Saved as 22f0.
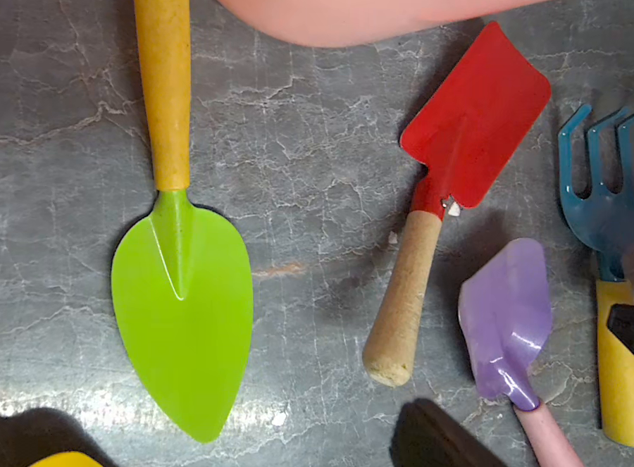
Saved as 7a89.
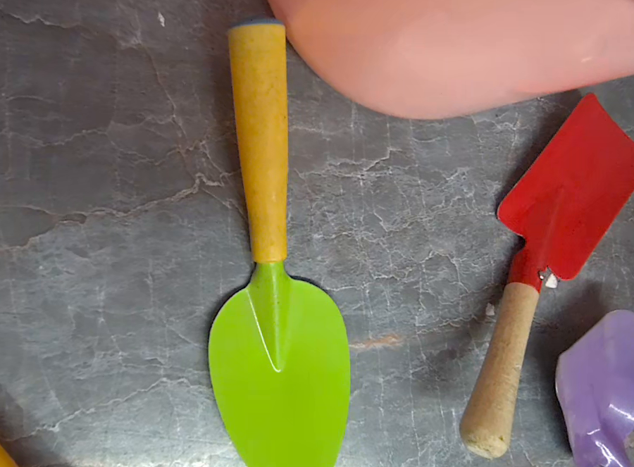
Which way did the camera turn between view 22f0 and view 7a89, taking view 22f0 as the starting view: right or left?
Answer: left
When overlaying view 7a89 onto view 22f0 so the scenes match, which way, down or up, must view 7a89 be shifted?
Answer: up
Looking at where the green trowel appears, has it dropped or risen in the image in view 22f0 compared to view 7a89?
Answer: risen
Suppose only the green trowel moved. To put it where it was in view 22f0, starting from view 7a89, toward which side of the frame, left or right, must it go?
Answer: left
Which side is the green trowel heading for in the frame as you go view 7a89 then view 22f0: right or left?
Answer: left
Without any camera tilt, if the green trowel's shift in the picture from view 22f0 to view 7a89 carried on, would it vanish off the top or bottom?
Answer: bottom
